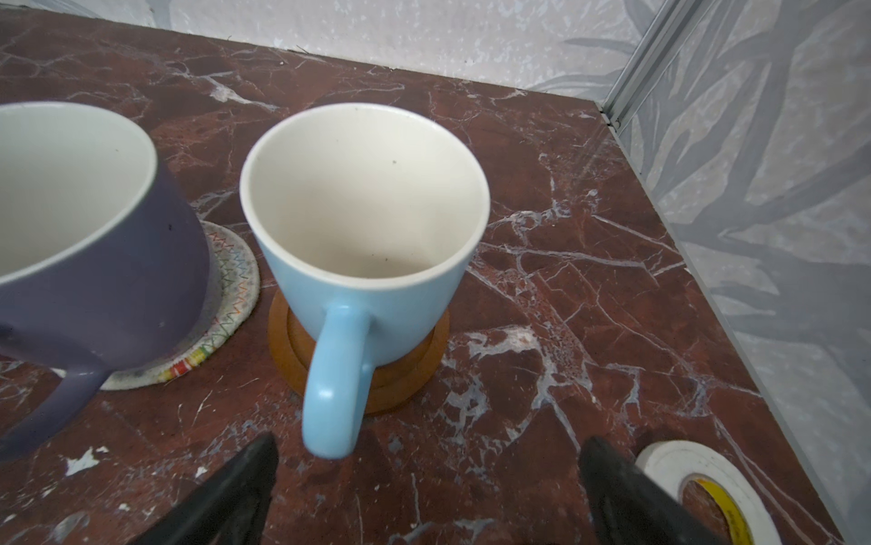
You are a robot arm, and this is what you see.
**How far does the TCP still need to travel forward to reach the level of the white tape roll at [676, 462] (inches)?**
1.8 inches

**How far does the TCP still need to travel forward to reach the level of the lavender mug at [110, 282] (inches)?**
1.4 inches

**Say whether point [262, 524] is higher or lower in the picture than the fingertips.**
lower

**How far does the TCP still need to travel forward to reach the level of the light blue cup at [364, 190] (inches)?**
3.7 inches

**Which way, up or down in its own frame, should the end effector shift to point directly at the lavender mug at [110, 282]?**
up

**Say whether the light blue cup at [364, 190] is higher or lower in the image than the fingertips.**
higher

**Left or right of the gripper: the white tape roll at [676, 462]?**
right

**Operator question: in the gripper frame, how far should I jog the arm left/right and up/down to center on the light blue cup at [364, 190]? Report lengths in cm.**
2.7 centimeters left, then 5.3 centimeters up

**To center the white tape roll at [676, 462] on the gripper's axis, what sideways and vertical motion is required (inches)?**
5.6 inches right, then 3.1 inches down

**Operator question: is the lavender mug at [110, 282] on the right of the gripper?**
no

